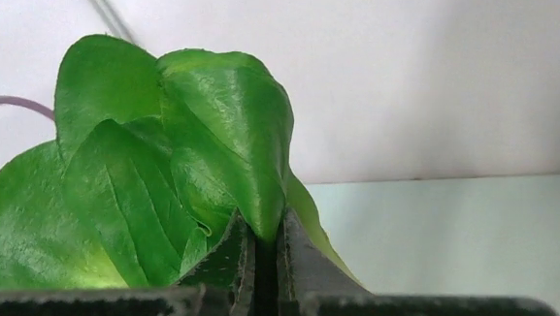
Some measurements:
deeper object, the spot at <339, 110> vs the spot at <536, 1> = the spot at <339, 110>
deeper object, the spot at <238, 57> vs the spot at <333, 132> = the spot at <333, 132>
deeper object, the spot at <453, 36> vs the spot at <236, 49> = the spot at <236, 49>
the spot at <286, 28> z-depth = 69 centimeters
the spot at <536, 1> → the spot at <453, 36> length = 10 centimeters
